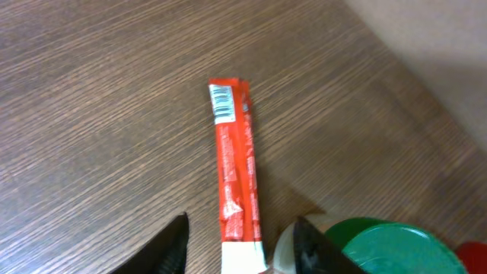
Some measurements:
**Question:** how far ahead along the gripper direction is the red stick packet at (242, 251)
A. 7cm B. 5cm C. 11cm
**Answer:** B

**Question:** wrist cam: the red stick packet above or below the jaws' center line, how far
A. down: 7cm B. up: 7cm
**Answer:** A

